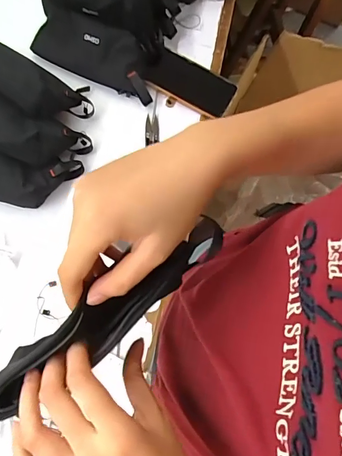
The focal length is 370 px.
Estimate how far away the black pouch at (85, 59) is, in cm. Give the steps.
Opposite edges: (30, 46), (151, 100)
Physical span: about 21.3 cm
Span in pixels = sqrt((151 - 30)^2 + (100 - 46)^2) = 133 px
Distance from the camera = focal length * physical span / span in pixels = 370 * 21.3 / 133 = 59.3 cm
